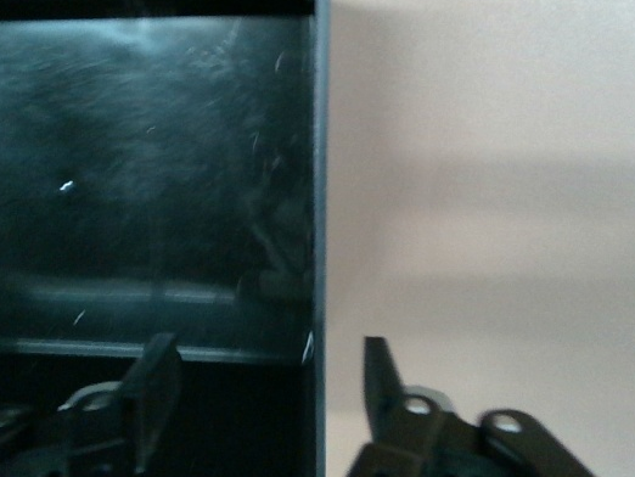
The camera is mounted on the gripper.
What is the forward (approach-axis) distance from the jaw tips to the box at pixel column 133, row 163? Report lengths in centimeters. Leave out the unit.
10.1
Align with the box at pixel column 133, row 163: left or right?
left
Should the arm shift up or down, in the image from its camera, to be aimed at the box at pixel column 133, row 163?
up
